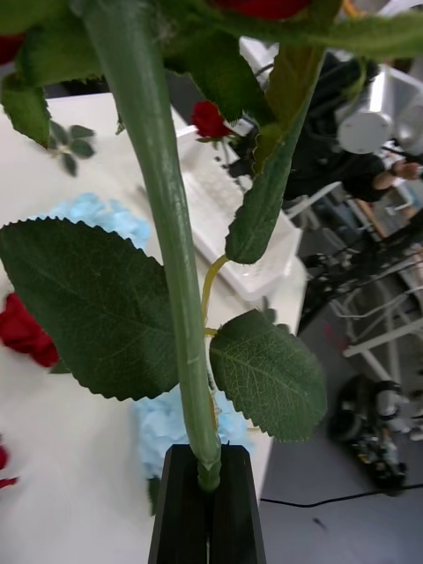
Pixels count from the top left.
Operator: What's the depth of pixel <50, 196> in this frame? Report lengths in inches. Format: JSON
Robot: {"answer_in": 21}
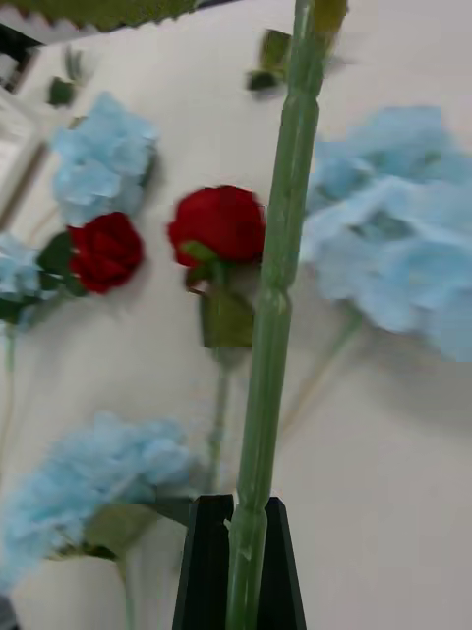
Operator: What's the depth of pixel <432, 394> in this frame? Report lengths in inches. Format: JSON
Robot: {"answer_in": 9}
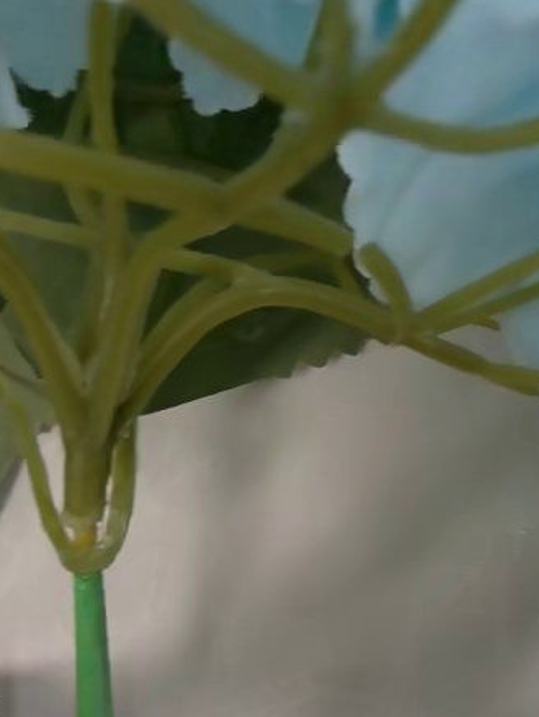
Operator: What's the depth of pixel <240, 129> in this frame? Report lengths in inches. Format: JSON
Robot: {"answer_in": 4}
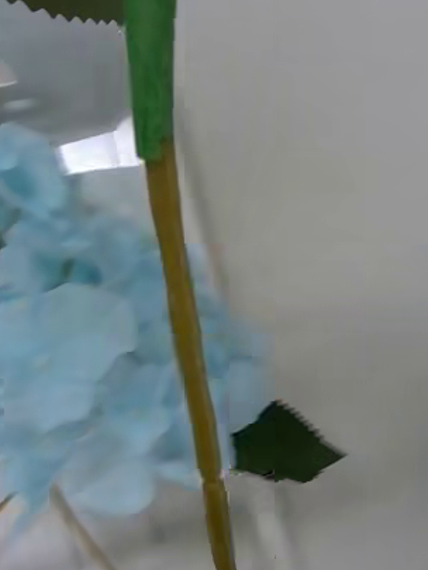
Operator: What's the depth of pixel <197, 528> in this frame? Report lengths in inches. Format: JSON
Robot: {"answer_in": 13}
